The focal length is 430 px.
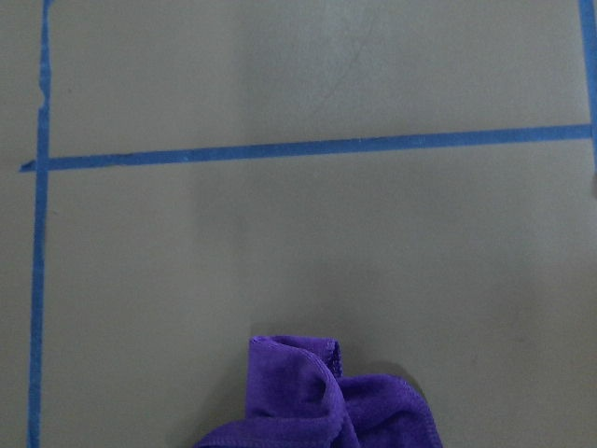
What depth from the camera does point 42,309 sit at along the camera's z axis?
31.7cm

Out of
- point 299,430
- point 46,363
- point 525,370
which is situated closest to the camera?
point 299,430

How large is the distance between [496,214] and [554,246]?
0.043 meters

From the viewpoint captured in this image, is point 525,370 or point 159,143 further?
point 159,143

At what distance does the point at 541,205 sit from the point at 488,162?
0.147ft

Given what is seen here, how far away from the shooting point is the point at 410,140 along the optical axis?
0.301 meters

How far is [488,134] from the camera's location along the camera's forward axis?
0.972 ft

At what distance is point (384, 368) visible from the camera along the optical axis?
290 millimetres

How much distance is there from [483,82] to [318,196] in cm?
13.9

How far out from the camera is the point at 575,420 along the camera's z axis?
0.905ft

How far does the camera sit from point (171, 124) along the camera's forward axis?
319mm

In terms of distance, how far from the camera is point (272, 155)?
12.20 inches

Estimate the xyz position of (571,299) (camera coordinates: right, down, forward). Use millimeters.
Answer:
(178, 50, 282)

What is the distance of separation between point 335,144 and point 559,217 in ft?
0.518

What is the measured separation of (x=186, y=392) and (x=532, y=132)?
0.299 metres

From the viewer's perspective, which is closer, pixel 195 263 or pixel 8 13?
pixel 195 263

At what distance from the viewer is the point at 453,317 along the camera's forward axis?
0.947ft

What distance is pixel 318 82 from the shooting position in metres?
0.311

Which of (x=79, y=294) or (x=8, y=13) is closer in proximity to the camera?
(x=79, y=294)

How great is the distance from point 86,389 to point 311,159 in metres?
0.231

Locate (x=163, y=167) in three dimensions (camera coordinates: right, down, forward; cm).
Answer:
(-10.0, -4.0, 31.7)

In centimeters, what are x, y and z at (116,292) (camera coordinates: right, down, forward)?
(-13.3, 5.1, 31.3)

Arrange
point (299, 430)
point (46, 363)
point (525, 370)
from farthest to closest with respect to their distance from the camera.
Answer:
point (46, 363), point (525, 370), point (299, 430)
